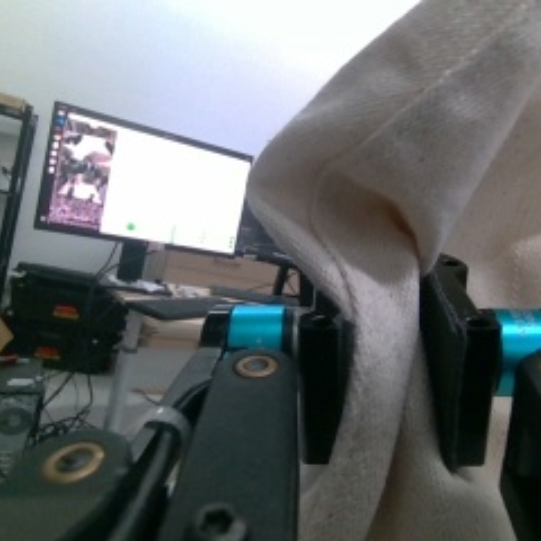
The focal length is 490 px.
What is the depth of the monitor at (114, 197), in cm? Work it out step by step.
Physical size ≈ 60.4 cm
Edge pixels: (41, 176), (238, 232)
Size in the image = sqrt((238 - 41)^2 + (232 - 176)^2) = 205 px
Distance = focal length * physical size / size in the image = 490 * 60.4 / 205 = 144.4 cm
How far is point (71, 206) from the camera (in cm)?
141.3
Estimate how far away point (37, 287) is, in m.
2.334
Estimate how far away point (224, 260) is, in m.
2.462
